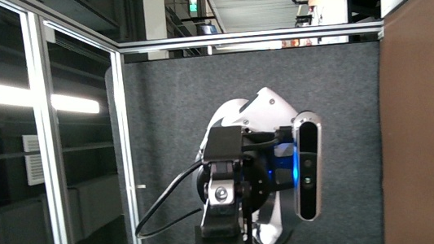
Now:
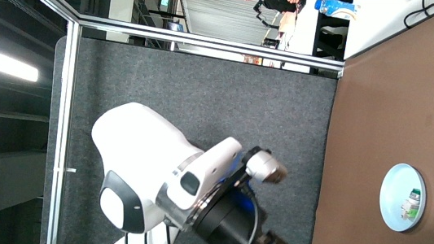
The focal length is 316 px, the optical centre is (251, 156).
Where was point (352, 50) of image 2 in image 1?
[389, 5]
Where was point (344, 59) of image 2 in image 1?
[382, 18]
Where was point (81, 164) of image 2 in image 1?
[148, 179]
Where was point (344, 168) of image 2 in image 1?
[403, 133]
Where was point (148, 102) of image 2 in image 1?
[195, 110]
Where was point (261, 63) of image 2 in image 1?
[298, 43]
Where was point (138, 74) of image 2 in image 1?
[180, 85]
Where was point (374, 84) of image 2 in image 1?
[419, 37]
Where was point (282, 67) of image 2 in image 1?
[320, 42]
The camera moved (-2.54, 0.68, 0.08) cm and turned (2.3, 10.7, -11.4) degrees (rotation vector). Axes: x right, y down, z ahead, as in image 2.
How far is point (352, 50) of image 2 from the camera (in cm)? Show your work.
Match in image 1: (389, 5)
Lens distortion: small
With the camera's turn undone = (389, 5) rotated by (-2.3, -10.7, 11.4) degrees = (345, 52)
Shift in x = 345 - 352 = -7 px, too small to triangulate
Depth: about 135.3 cm
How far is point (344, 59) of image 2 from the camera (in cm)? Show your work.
Match in image 1: (382, 18)
Lens distortion: small
With the camera's turn undone = (382, 18) rotated by (-2.3, -10.7, 11.4) degrees = (337, 61)
Shift in x = 337 - 344 = -7 px, too small to triangulate
Depth: about 143.2 cm
